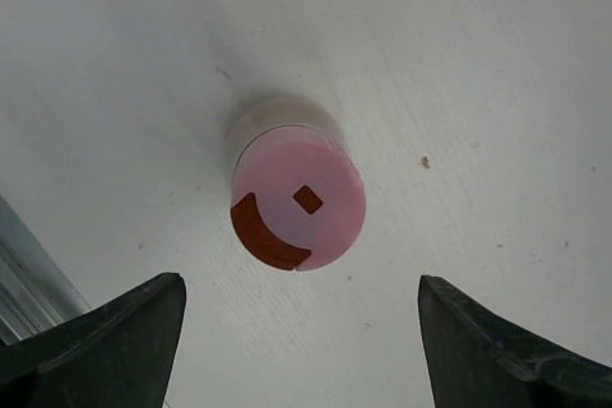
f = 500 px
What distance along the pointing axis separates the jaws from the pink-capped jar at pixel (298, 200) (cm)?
about 3.2 centimeters

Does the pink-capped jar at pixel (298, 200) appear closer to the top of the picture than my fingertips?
yes

